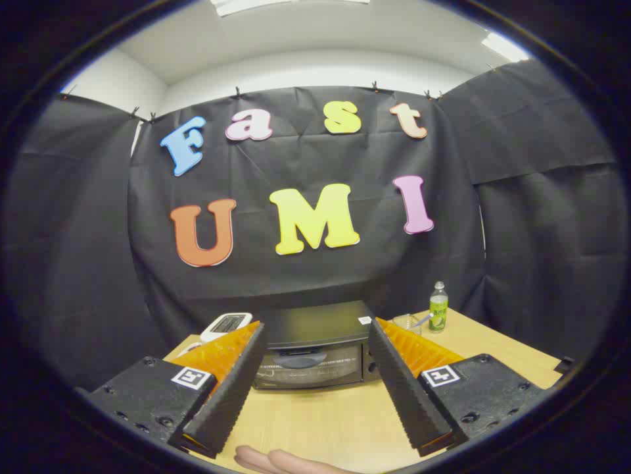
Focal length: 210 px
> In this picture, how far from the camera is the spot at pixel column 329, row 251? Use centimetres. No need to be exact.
86 centimetres
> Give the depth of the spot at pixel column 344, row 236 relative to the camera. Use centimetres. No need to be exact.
87 centimetres
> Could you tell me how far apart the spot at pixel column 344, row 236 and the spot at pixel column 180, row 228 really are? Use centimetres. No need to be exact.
72 centimetres
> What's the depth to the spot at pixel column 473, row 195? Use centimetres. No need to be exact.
90 centimetres
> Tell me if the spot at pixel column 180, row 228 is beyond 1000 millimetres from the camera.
No
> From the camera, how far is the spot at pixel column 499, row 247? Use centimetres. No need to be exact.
78 centimetres
